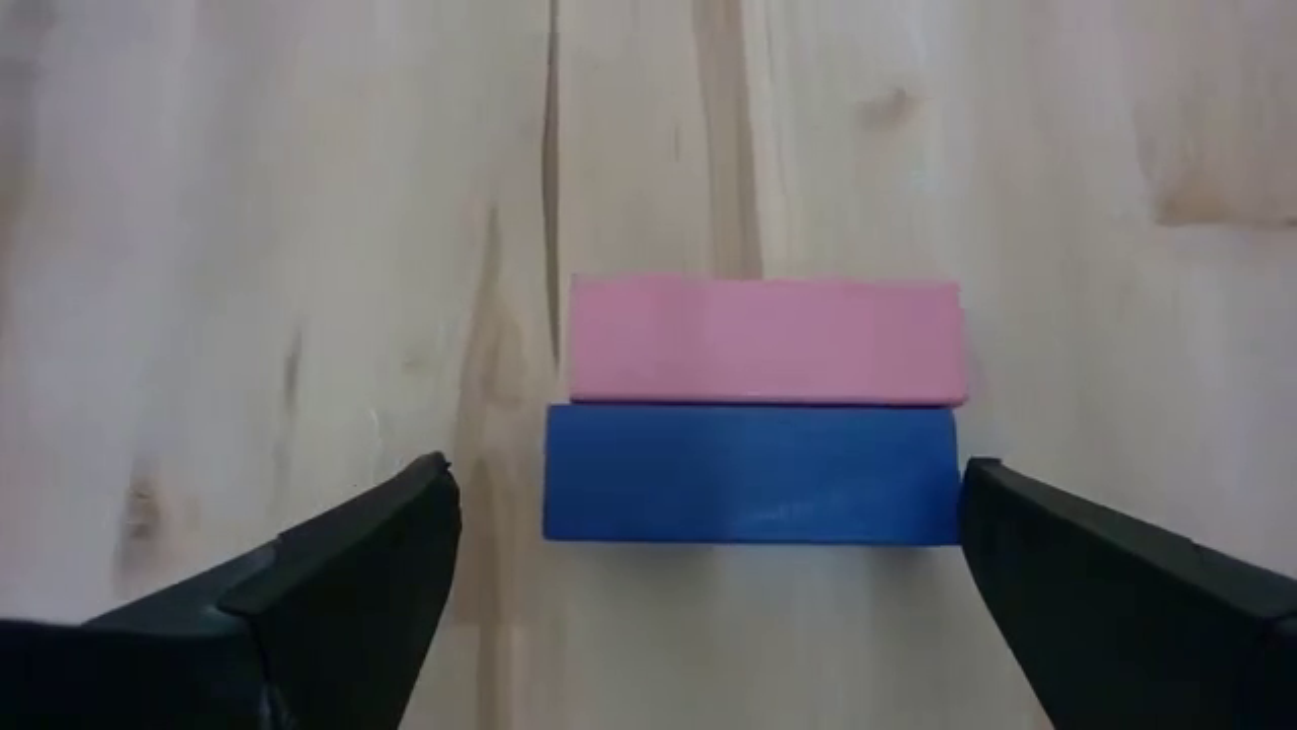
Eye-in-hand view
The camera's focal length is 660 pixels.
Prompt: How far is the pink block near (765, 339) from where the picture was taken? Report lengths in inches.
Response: 4.8 in.

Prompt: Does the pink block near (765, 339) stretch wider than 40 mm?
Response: No.

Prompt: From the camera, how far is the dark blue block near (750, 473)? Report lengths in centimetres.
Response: 11.7 cm.

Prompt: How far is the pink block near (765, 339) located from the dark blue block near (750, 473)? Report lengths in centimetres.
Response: 2.5 cm.

